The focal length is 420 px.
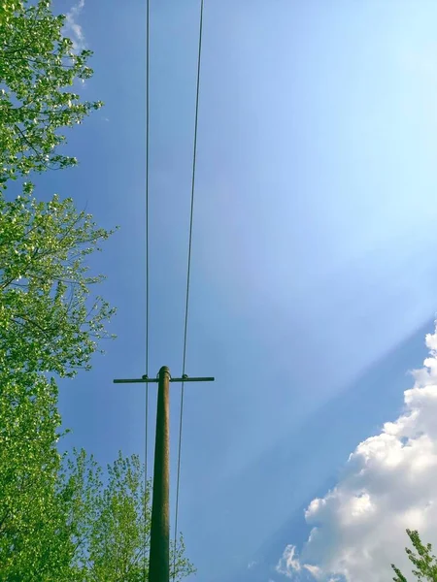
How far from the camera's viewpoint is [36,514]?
19562 millimetres

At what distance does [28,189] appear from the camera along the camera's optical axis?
1223cm

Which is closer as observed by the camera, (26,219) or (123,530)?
(26,219)

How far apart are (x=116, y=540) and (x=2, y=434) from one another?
2015 cm

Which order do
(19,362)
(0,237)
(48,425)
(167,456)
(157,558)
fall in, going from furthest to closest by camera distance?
(48,425)
(19,362)
(0,237)
(167,456)
(157,558)

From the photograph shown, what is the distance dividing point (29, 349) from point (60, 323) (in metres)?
1.78

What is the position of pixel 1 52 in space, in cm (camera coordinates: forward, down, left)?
(1120, -637, 580)

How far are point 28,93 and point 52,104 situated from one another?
0.69m

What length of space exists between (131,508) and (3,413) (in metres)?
21.4

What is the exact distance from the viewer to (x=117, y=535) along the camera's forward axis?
95.5 feet

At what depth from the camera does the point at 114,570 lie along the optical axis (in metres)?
27.6

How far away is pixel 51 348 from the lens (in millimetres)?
15312

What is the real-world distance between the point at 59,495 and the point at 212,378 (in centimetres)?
1984

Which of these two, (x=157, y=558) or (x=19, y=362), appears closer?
(x=157, y=558)

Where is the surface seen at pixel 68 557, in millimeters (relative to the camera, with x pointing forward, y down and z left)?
(22500, 14296, 8046)

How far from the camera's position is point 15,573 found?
1861cm

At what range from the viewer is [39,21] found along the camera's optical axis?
12344 mm

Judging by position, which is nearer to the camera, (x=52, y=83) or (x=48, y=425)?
(x=52, y=83)

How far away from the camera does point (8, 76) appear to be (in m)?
11.1

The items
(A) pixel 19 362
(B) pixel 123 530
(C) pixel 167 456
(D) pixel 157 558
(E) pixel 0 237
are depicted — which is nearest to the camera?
(D) pixel 157 558

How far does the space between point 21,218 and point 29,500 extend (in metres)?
14.4

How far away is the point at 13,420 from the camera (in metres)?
13.9

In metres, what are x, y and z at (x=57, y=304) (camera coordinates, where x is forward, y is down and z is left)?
(16.36, 0.51, 6.27)
